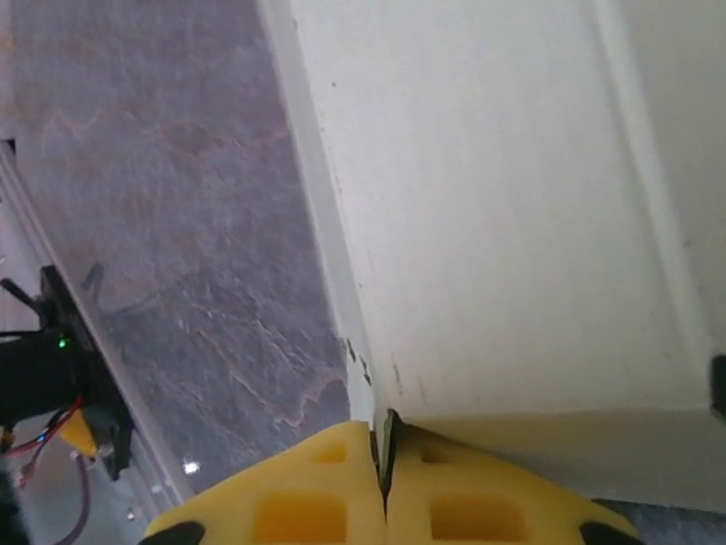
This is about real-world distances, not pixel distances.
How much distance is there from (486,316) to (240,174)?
18.7cm

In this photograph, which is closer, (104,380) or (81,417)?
(104,380)

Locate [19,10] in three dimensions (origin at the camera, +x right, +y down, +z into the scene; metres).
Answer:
(-0.290, -0.221, 0.504)

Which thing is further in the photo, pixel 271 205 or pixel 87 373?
pixel 87 373

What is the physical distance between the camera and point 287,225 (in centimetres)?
23.3

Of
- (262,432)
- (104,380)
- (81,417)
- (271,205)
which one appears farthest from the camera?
(81,417)

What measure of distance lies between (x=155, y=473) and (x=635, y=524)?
0.35m

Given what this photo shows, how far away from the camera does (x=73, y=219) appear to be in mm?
474

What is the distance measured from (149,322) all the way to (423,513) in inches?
13.24

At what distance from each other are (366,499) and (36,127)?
1.808 ft

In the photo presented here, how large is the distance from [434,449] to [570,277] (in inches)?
1.17

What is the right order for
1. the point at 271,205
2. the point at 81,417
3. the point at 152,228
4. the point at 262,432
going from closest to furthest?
the point at 271,205 → the point at 262,432 → the point at 152,228 → the point at 81,417

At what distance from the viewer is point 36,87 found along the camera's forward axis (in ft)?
1.64

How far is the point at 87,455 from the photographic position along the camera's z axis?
1.771 ft

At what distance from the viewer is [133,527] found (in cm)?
48.0

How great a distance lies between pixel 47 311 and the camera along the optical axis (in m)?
0.54

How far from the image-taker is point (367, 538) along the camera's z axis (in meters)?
0.06

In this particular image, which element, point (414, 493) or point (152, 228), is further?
point (152, 228)

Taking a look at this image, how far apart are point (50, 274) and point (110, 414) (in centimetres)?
16.2

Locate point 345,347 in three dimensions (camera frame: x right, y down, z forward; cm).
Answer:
(-0.6, 2.6, 21.5)

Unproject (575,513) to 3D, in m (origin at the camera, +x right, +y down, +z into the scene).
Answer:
(0.023, 0.026, 0.066)

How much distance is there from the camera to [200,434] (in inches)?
13.41

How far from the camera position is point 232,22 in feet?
0.78
